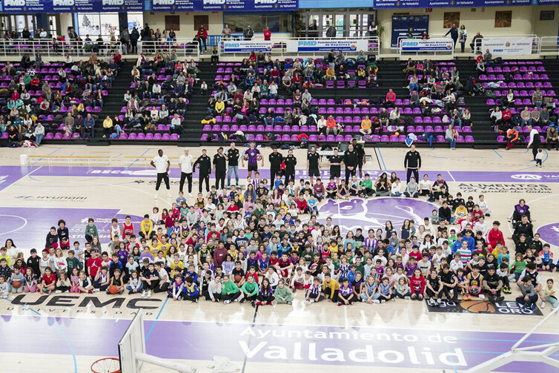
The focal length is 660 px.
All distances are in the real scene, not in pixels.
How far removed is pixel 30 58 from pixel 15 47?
3722 mm

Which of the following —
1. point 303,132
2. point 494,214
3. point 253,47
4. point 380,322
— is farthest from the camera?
point 253,47

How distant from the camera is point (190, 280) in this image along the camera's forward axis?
51.0 feet

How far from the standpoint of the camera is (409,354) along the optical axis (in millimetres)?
12989

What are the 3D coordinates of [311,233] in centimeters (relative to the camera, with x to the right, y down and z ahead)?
(84, 128, 1795)

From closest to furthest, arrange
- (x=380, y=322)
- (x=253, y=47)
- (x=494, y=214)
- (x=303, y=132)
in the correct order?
1. (x=380, y=322)
2. (x=494, y=214)
3. (x=303, y=132)
4. (x=253, y=47)

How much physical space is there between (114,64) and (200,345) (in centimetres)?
2781

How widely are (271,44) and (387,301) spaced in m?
25.8

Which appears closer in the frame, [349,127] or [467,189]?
[467,189]

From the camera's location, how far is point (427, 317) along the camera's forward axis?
14633 mm

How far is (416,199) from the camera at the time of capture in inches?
930

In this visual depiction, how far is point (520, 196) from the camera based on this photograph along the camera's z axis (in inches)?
943

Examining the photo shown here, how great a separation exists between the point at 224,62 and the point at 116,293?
82.3 feet

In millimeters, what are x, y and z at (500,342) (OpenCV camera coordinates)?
(4397, 3125, 13459)

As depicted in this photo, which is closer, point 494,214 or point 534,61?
point 494,214

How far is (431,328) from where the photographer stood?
555 inches

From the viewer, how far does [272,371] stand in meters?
12.3

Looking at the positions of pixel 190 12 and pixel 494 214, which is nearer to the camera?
pixel 494 214

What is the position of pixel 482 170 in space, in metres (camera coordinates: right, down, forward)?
(8.30, -0.63, 27.72)

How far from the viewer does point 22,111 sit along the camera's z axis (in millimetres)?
34473

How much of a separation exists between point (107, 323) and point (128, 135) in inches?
805

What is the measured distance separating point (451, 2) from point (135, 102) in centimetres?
1893

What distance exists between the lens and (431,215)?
855 inches
